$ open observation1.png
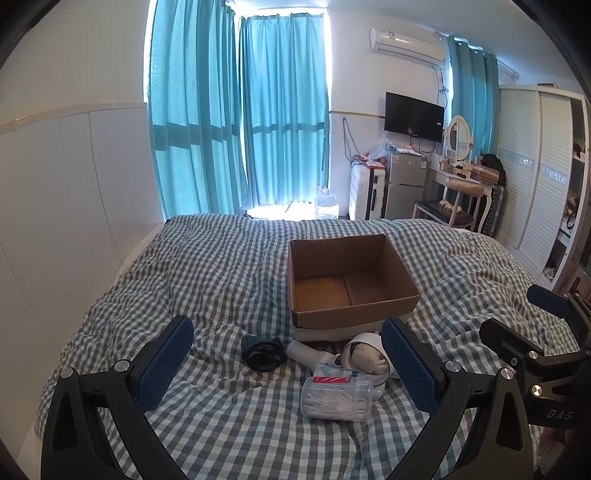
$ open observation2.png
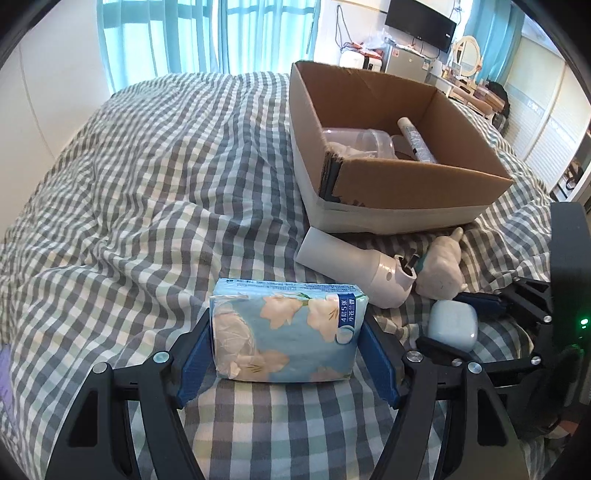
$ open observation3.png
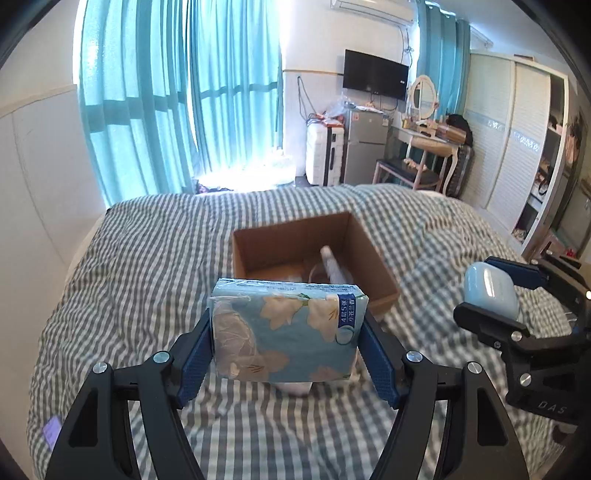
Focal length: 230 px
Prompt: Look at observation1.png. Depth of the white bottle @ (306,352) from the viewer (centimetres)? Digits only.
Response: 34

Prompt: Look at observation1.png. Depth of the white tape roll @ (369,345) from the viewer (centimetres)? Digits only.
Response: 33

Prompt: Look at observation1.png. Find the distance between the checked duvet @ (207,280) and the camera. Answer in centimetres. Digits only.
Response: 49

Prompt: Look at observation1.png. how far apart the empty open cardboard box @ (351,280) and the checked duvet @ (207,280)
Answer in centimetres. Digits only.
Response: 34

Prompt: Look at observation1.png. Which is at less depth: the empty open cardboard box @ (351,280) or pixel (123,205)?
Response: empty open cardboard box @ (351,280)

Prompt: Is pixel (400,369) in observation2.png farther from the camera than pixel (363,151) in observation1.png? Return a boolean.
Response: False

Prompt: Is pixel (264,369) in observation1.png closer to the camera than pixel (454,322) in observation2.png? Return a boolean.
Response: False

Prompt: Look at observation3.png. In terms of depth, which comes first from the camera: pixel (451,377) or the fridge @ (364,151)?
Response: pixel (451,377)

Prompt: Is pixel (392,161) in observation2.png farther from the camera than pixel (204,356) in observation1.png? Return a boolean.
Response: False

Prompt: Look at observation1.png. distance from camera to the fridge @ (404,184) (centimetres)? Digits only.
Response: 198

